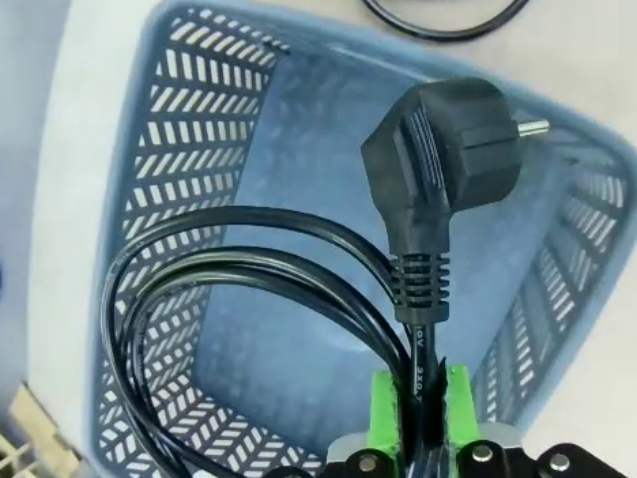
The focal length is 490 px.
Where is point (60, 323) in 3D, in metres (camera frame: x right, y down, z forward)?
(-1.086, 0.345, 1.865)

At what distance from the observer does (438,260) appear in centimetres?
12.4

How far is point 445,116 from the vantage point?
117 millimetres

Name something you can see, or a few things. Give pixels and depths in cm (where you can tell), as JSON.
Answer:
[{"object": "black cable", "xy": [245, 263]}, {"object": "basket", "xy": [192, 105], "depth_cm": 25.8}]

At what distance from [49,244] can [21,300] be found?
0.416 meters

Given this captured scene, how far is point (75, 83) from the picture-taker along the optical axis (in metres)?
1.567

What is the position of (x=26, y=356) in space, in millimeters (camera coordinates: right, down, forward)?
(-1410, 550, 2049)

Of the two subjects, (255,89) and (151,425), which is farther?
(255,89)

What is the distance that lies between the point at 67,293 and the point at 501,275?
74.59 inches

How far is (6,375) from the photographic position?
218.9 centimetres

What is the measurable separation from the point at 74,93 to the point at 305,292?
176.0 centimetres

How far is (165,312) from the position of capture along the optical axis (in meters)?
0.323

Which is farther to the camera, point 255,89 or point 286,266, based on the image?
point 255,89

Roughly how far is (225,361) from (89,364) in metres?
0.131

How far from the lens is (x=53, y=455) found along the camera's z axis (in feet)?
7.084

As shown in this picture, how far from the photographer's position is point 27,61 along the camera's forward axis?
5.406 ft

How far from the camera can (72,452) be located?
2.078 metres

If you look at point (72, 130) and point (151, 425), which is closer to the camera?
point (151, 425)
